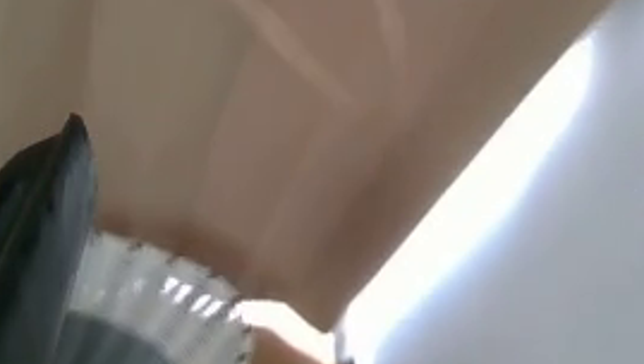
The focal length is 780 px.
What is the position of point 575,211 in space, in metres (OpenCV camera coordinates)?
(0.280, 0.033, 0.852)

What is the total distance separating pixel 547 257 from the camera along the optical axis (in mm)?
880

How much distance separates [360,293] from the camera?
125.8 centimetres

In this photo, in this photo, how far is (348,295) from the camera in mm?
1323

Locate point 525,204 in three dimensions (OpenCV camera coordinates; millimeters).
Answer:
(245, 27, 929)

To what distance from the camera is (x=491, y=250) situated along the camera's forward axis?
3.192 ft

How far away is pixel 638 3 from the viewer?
2.708ft

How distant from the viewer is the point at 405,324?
3.687ft

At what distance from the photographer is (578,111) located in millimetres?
876

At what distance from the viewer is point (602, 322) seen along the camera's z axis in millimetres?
788

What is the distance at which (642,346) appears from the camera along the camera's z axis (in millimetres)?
738
